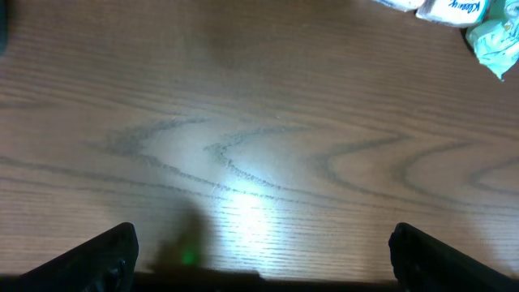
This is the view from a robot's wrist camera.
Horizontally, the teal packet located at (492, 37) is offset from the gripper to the right.
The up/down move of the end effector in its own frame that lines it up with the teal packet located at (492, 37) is 56mm up.
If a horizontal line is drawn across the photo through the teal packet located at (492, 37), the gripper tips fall below it.
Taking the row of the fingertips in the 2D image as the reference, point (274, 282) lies below it.
